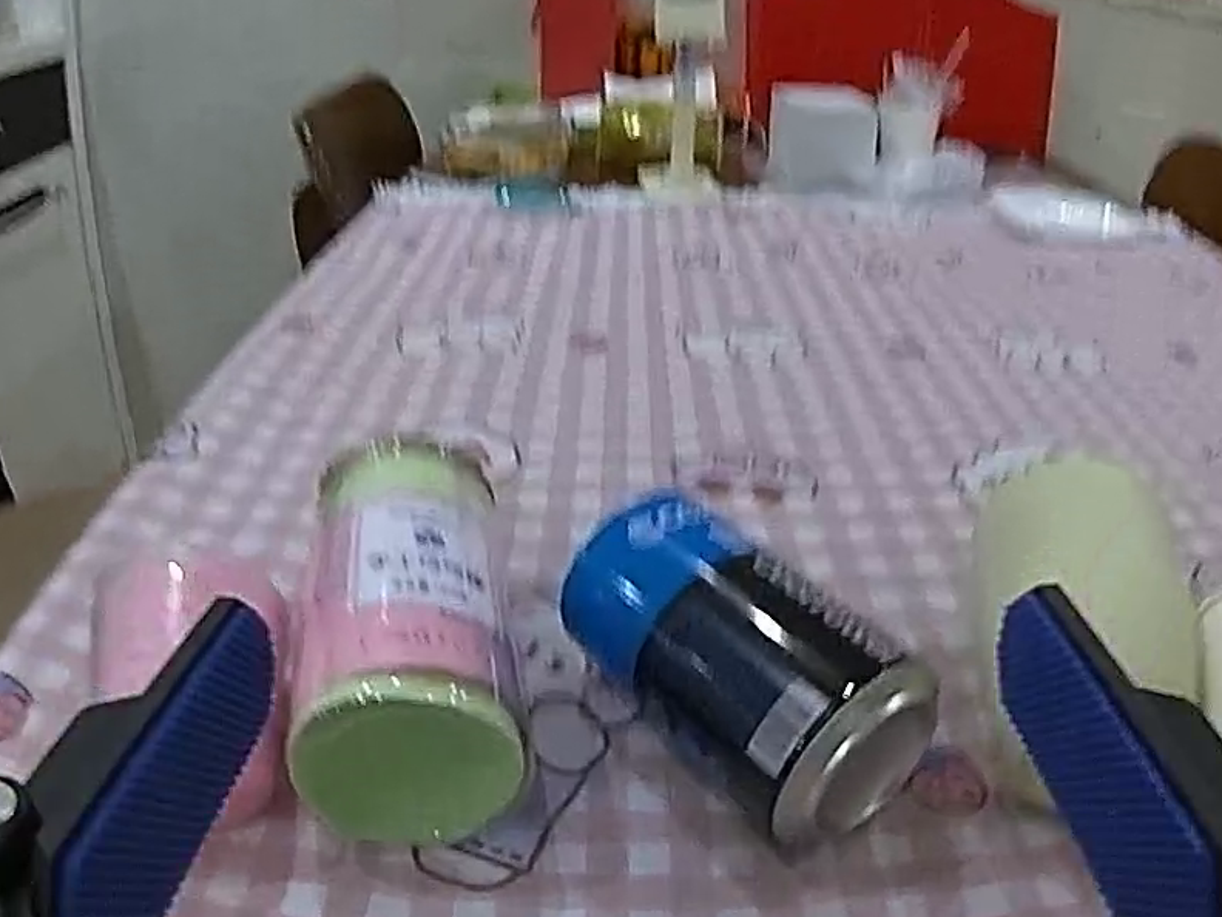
i wonder if the blue can at (781,690) is wider than 0.1 meters
[A] No [B] Yes
=> [A]
What's the length of the vector from the pink cup at (147,599) to the blue can at (781,690)?
[A] 0.186 meters [B] 0.130 meters
=> [A]
Estimate how far from the lens the pink cup at (147,599) is.
[A] 0.135 meters [B] 0.253 meters [C] 0.038 meters [D] 0.072 meters
=> [B]
